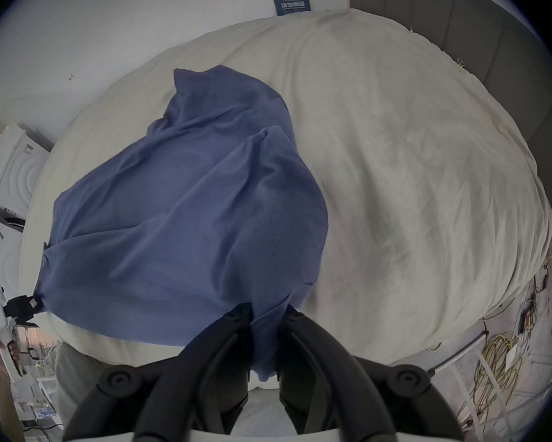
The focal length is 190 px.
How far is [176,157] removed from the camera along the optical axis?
8.14 inches

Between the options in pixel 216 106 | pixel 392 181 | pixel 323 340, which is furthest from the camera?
pixel 216 106

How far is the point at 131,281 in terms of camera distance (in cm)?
16.9

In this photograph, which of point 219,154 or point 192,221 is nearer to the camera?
point 192,221

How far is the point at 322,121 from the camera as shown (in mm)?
204

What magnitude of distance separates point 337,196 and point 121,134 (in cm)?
44.1

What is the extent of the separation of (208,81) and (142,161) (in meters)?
0.16

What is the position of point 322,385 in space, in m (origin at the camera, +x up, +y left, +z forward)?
(-0.054, -0.017, 0.046)

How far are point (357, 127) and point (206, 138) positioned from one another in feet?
0.60

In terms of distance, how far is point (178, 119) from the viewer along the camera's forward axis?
8.90 inches

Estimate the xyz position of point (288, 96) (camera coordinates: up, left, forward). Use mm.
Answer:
(173, -20, 227)

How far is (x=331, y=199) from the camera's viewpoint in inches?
6.82

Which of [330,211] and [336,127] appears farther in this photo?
[336,127]

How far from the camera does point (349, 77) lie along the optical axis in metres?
0.23

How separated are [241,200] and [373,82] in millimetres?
276

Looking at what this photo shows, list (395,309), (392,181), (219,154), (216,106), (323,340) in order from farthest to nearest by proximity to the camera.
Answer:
(216,106), (219,154), (392,181), (395,309), (323,340)

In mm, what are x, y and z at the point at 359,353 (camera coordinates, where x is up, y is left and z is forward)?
(-113, -76, 128)

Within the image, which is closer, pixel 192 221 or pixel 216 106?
pixel 192 221

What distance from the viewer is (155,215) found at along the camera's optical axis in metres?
0.19

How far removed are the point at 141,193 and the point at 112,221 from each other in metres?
0.06

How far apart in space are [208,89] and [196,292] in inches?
11.01

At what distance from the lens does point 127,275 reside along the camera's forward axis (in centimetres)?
16.9

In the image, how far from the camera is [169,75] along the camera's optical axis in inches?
13.75
